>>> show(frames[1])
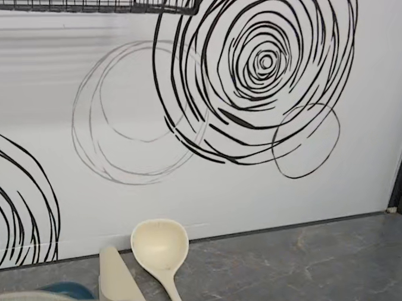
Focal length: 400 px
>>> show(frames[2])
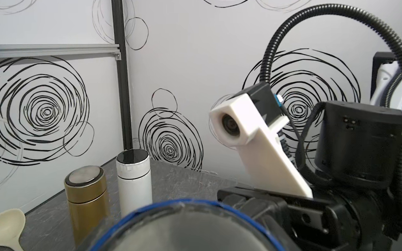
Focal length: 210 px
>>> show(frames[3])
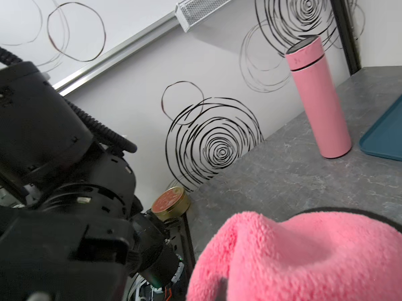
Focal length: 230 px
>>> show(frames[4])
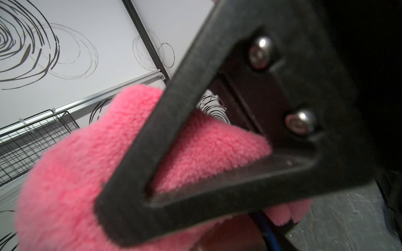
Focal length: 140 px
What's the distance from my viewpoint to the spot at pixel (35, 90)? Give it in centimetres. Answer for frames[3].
18
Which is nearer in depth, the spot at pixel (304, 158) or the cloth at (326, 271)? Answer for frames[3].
cloth at (326, 271)
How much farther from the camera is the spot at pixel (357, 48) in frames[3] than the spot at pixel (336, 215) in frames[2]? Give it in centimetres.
56
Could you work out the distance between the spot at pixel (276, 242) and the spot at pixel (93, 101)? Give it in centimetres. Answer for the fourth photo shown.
69
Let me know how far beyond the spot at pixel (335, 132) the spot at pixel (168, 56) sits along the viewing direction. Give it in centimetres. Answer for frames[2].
57
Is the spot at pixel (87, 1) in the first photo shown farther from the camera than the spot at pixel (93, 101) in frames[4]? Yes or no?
no
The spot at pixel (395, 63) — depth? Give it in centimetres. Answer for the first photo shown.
73
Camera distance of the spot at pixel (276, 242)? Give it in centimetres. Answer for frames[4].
6
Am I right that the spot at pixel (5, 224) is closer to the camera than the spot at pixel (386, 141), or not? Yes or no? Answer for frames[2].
no
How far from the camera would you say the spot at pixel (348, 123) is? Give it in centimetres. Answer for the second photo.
19
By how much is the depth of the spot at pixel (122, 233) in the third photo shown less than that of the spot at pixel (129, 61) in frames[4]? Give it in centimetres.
59
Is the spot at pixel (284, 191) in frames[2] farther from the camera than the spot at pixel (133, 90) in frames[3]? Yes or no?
no
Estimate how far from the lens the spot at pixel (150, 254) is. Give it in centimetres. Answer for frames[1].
52
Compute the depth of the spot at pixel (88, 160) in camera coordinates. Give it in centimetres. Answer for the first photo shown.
54
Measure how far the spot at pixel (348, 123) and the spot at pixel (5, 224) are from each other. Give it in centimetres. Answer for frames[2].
71
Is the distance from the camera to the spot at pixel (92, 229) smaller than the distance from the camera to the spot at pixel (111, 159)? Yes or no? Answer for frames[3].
yes
